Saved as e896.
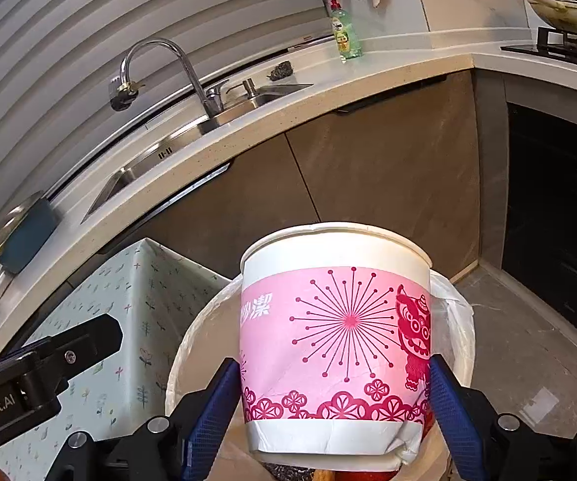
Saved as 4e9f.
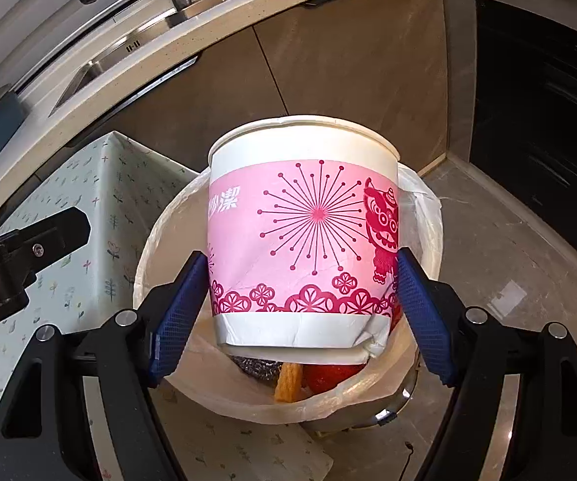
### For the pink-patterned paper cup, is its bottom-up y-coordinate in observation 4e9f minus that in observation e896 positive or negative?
Positive

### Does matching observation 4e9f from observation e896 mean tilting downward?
Yes

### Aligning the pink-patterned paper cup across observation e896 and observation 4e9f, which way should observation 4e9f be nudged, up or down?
Down

